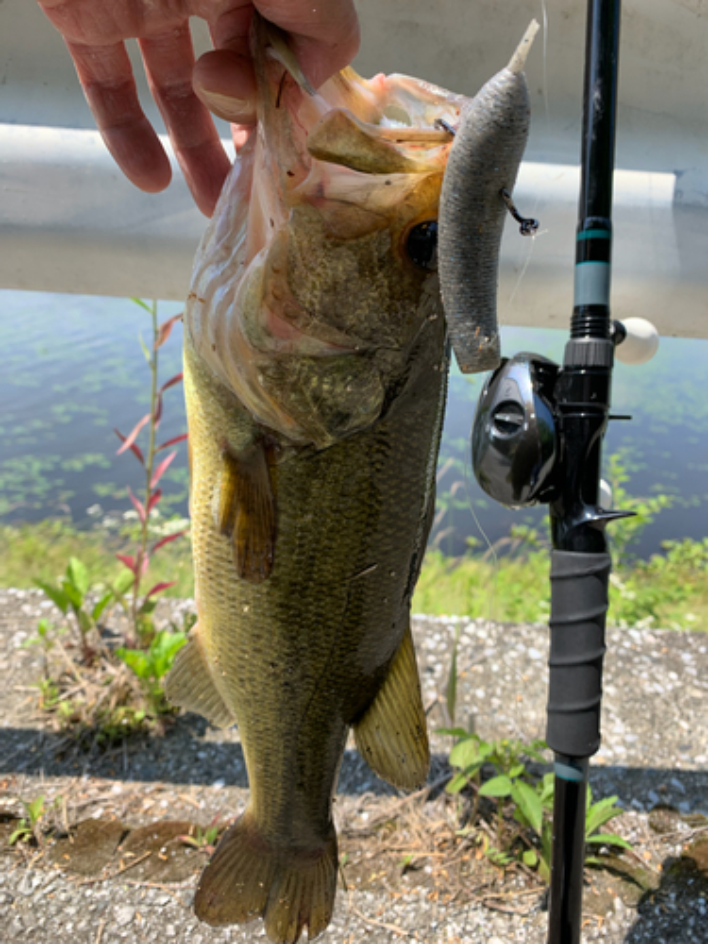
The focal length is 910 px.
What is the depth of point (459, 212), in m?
0.227
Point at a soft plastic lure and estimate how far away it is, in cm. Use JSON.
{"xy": [480, 210], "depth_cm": 22.6}
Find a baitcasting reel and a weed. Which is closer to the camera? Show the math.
Baitcasting reel: pixel (533, 420), depth: about 35.4 cm
Weed: pixel (151, 488), depth: about 71.8 cm
Depths: 35.4 < 71.8
Answer: baitcasting reel
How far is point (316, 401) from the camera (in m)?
0.300
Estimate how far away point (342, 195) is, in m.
0.275
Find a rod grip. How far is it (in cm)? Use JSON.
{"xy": [576, 652], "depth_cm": 37.4}
